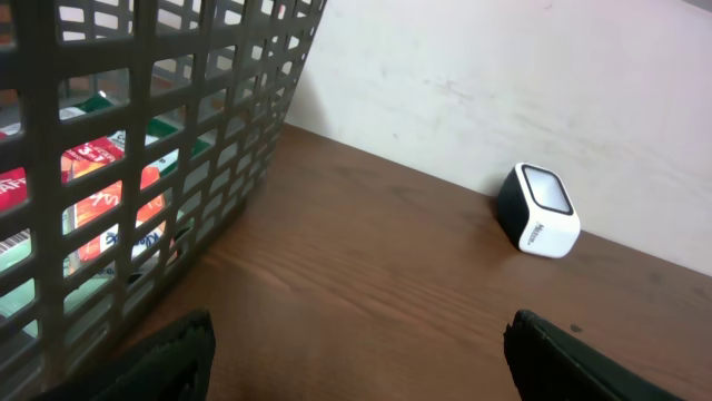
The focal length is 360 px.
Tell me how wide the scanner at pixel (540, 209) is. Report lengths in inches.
It's about 5.0 inches across.

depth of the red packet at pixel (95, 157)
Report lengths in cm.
I'd estimate 28.3 centimetres.

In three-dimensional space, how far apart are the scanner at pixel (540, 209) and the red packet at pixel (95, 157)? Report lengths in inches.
Roughly 19.8 inches.

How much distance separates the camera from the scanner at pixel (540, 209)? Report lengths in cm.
Approximately 49.0 centimetres.

